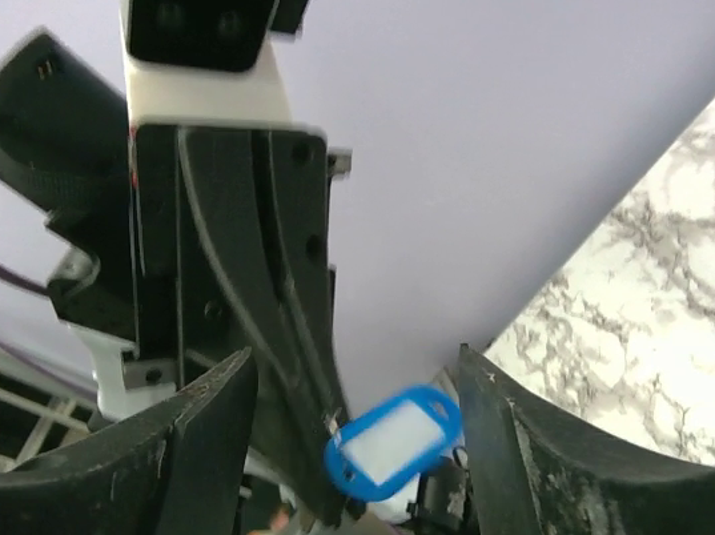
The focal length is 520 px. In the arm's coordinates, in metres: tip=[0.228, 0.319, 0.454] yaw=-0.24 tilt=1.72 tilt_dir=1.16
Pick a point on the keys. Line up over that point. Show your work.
Keys: at (394, 439)
Going straight down, the gripper lands: below the picture
Gap right in the picture ≈ 0.001 m
Gap up in the picture ≈ -0.021 m (as if seen from straight overhead; perspective puts the point's pixel above the landing spot)
Picture right, in the arm's axes = (cos(yaw), sin(yaw)) = (cos(-0.24), sin(-0.24)) = (0.971, -0.238)
Picture up, in the arm's axes = (-sin(yaw), cos(yaw)) = (0.238, 0.971)
Move = gap right · picture right + gap up · picture up = 0.001 · (0.971, -0.238) + (-0.021) · (0.238, 0.971) = (-0.004, -0.021) m
Target = tip + move = (0.228, 0.319) + (-0.004, -0.021) = (0.224, 0.298) m
Distance to move = √((-0.004)² + (-0.021)²) = 0.021 m
Lined up before moving (within 0.02 m)? 0.021 ≥ 0.02, so no
